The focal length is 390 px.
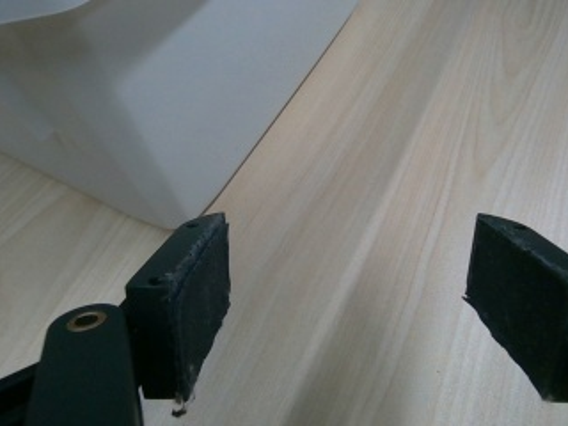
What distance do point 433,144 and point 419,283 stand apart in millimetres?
81

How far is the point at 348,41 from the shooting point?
0.251 m

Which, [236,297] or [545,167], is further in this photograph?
[545,167]

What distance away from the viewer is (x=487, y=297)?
0.293ft

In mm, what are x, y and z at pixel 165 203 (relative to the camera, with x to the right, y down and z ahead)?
(-47, -4, 158)

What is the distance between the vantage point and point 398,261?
0.175 metres

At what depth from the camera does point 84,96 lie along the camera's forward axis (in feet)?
0.345

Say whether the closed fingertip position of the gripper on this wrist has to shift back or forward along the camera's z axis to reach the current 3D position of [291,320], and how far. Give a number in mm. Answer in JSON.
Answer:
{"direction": "forward", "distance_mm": 53}

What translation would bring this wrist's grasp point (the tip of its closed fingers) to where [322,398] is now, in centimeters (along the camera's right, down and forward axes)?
(-0.4, 6.5, 3.7)

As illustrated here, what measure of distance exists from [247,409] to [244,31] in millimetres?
147

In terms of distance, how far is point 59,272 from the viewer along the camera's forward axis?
0.184m

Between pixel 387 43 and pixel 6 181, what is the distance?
0.772ft

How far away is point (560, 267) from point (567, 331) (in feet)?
0.039

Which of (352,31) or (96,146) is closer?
(96,146)

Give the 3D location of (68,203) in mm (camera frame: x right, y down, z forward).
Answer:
(-107, -5, 201)

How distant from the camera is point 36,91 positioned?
0.107 m

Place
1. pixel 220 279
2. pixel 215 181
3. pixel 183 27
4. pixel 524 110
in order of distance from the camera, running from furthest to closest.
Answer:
pixel 524 110 > pixel 215 181 > pixel 183 27 > pixel 220 279

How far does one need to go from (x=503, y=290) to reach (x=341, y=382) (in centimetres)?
8.9

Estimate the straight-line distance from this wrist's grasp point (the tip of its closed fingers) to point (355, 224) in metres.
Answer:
0.075

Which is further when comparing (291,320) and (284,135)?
(284,135)

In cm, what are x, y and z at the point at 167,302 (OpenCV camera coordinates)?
(-2.0, 1.5, 6.7)

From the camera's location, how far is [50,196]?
20.4cm

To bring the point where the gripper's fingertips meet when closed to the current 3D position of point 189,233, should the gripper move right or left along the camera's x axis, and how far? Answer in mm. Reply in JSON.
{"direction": "left", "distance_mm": 40}

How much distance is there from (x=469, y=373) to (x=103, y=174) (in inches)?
6.41

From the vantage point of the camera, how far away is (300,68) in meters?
0.221

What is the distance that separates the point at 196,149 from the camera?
155 mm

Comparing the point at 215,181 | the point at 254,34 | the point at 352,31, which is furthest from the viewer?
the point at 352,31
